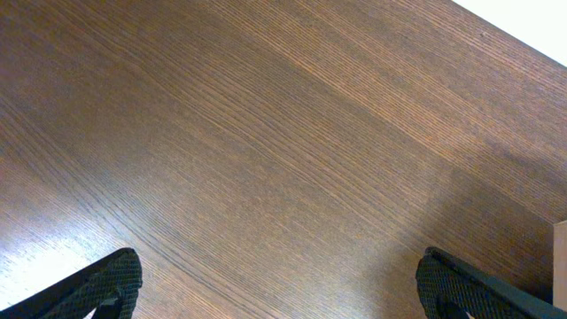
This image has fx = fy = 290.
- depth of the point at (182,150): 13.1 in
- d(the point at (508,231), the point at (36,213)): 21.4 in
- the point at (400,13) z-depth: 12.8 in
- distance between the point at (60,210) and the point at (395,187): 15.4 in
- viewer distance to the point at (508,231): 12.3 in
